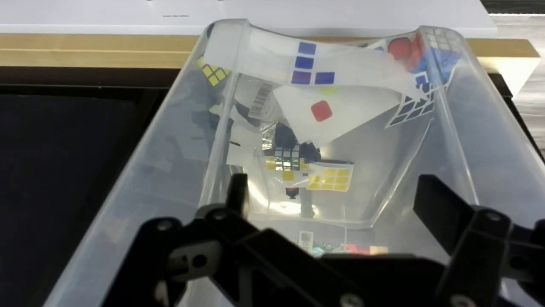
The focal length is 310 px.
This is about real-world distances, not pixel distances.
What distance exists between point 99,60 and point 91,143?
0.122 meters

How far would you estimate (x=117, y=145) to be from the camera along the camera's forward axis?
31.9 centimetres

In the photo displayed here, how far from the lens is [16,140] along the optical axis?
13.29 inches

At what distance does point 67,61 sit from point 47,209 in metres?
0.207

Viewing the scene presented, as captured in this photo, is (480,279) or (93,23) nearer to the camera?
(480,279)

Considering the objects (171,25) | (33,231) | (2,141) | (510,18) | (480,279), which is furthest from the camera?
(510,18)

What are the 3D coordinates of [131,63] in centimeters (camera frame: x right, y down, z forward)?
(-17.5, -11.2, 38.4)

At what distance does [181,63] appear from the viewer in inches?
14.92

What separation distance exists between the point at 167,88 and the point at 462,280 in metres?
0.346

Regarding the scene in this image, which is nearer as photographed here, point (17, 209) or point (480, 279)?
point (480, 279)

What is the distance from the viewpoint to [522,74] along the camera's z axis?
13.12 inches

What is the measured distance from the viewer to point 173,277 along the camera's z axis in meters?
0.102

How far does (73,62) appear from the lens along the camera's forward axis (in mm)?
391

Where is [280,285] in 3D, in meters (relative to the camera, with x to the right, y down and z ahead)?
(0.002, 0.034, 0.081)

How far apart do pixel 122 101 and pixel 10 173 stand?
130mm

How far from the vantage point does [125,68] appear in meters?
0.388

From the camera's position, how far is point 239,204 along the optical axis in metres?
0.127

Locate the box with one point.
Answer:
(165, 178)
